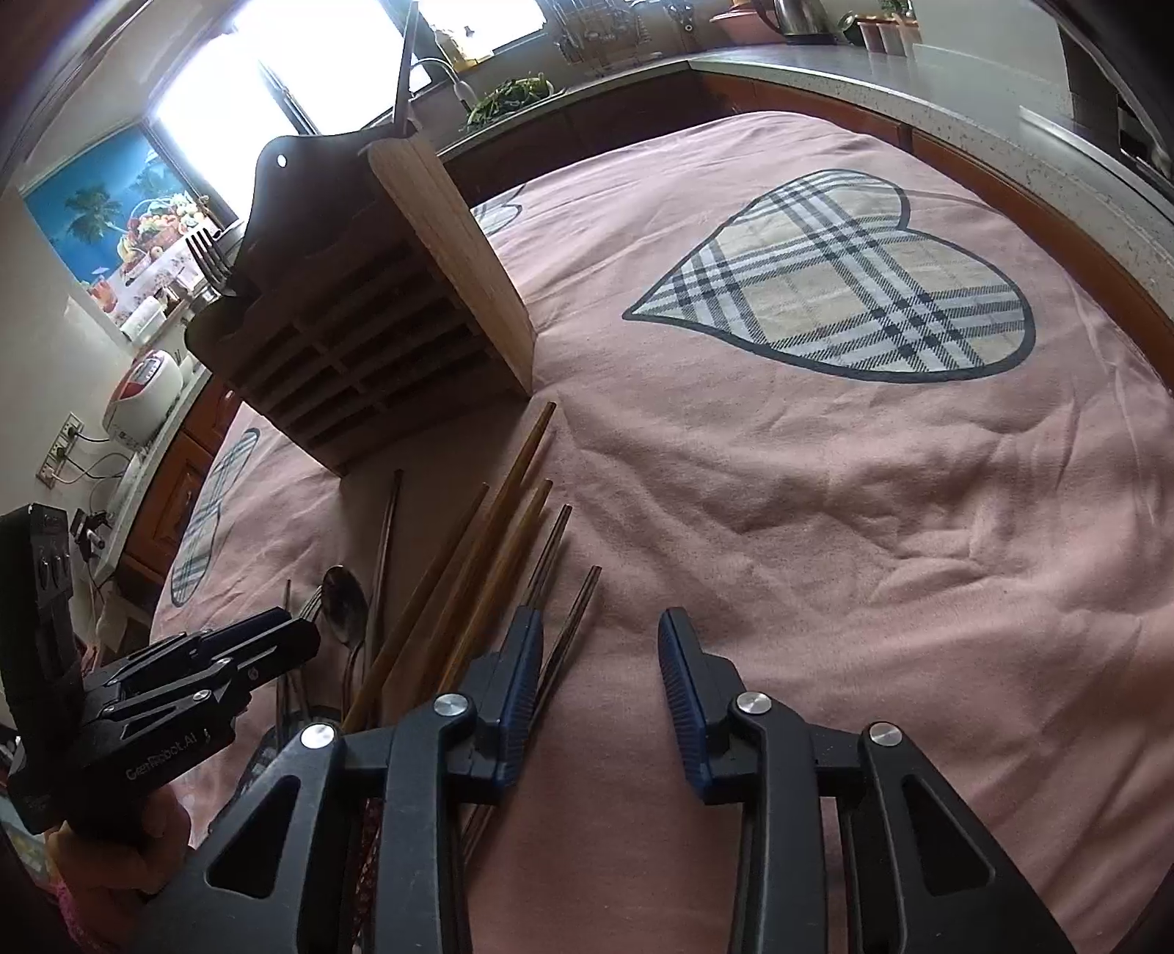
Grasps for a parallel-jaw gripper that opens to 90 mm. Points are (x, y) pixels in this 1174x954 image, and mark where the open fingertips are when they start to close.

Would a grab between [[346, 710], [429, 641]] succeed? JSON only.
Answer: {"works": false, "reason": "slips"}

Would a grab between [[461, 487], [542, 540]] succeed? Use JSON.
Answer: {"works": false, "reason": "misses"}

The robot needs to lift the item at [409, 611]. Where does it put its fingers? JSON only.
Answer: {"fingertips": [[366, 649], [412, 693]]}

